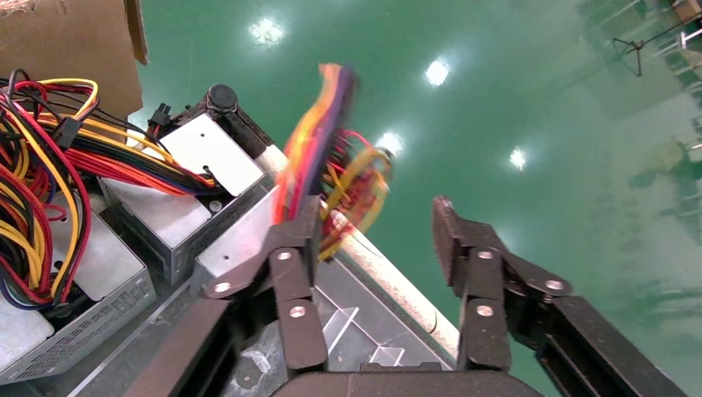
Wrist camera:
Can you see whether pixel x=293, y=102 or pixel x=233, y=179 is farther from the camera?
Options: pixel x=293, y=102 | pixel x=233, y=179
=> pixel x=293, y=102
Can you see whether pixel x=28, y=17 or pixel x=202, y=341 is farther from the camera?
Options: pixel x=202, y=341 | pixel x=28, y=17
=> pixel x=28, y=17
Can you see whether pixel x=423, y=93 or pixel x=208, y=313 is farther from the camera?
Options: pixel x=423, y=93 | pixel x=208, y=313
=> pixel x=423, y=93
